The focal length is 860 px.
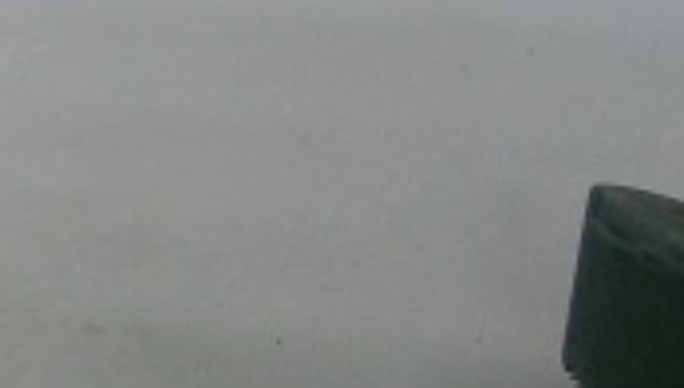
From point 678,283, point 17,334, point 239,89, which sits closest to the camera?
point 678,283

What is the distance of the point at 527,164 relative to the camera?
0.144 metres

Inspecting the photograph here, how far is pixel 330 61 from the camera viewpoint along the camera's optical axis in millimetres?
153

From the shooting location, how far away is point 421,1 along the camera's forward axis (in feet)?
0.526

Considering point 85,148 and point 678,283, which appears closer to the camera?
point 678,283

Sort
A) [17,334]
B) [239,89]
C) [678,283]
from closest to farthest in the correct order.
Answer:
[678,283]
[17,334]
[239,89]

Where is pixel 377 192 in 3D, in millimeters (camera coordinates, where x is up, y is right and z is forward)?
(0, 5, 140)

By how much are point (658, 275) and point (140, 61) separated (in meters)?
0.097

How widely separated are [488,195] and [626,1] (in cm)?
4.7

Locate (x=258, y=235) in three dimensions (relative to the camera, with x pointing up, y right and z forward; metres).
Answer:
(-0.007, -0.013, 0.135)

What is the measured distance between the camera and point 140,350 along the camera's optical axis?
0.125m

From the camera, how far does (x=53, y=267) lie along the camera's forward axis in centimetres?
13.0

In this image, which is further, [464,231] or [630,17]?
[630,17]

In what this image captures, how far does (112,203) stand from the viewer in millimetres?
137

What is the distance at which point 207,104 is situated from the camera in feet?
0.483

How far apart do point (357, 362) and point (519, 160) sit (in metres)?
0.043

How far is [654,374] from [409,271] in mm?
50

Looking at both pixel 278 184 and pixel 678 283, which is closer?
pixel 678 283

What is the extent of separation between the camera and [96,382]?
0.398 ft

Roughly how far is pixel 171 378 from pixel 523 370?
0.050 m

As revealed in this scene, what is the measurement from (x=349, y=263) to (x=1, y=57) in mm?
74

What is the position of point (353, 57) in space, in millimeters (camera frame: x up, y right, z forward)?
(24, 1, 154)

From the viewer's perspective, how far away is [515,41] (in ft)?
0.513
